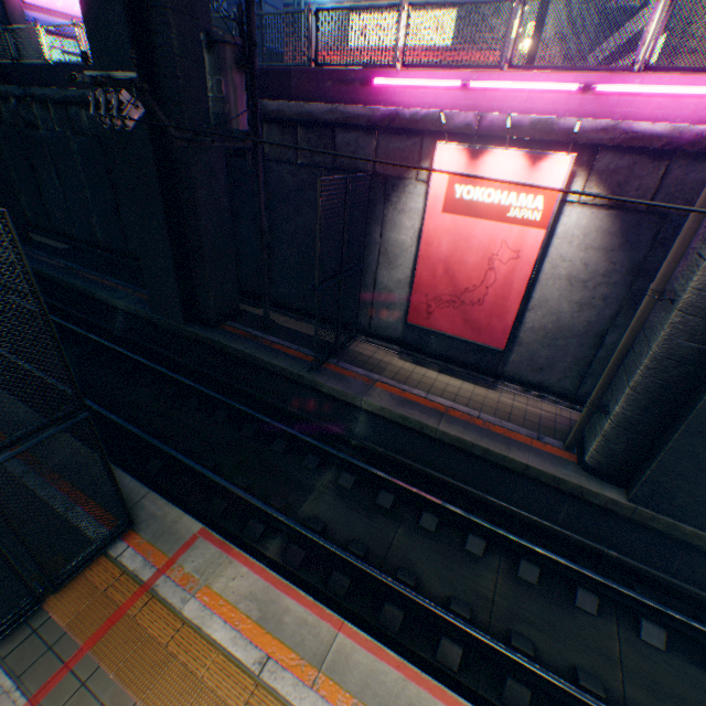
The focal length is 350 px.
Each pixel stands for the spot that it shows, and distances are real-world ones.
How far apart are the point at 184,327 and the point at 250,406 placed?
3.66m

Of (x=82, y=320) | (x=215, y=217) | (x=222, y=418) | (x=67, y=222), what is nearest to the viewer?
(x=222, y=418)

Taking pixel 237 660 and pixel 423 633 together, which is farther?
pixel 423 633

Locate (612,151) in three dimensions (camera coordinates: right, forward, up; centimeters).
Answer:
(505, 686, 391)

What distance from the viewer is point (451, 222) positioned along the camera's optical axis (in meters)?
8.20

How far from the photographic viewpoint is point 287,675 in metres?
4.34

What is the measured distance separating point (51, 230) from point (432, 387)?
20983mm

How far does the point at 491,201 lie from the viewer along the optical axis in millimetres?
7641

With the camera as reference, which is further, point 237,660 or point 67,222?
point 67,222

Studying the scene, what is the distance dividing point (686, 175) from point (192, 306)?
41.2 ft

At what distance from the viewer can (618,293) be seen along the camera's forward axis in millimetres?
7848

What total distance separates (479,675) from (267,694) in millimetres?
3371

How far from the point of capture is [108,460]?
4930 millimetres

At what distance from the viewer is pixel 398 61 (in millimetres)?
8438

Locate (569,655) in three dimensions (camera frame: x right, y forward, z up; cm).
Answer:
(354, 577, -495)

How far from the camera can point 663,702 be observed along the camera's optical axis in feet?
17.6

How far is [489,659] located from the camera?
565cm

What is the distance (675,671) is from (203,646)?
7.35 meters

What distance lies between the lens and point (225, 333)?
11.3 meters

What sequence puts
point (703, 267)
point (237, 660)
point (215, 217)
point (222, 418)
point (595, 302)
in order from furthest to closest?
point (215, 217) → point (222, 418) → point (595, 302) → point (703, 267) → point (237, 660)

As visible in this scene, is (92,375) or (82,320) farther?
(82,320)

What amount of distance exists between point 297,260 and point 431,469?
7596 mm

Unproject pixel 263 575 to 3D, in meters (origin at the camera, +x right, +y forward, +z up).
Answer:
(-1.35, 5.30, -3.34)
